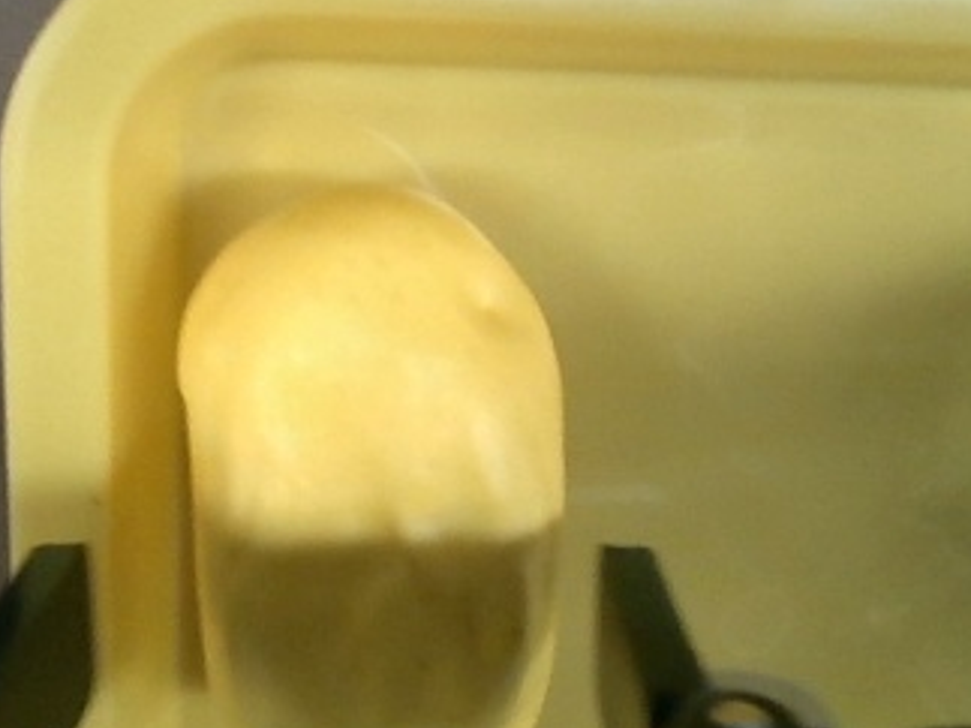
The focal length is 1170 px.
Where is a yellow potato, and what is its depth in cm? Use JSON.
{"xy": [374, 494], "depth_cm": 14.7}
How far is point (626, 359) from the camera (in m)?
0.198
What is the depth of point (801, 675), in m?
0.220
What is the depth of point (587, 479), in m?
0.202
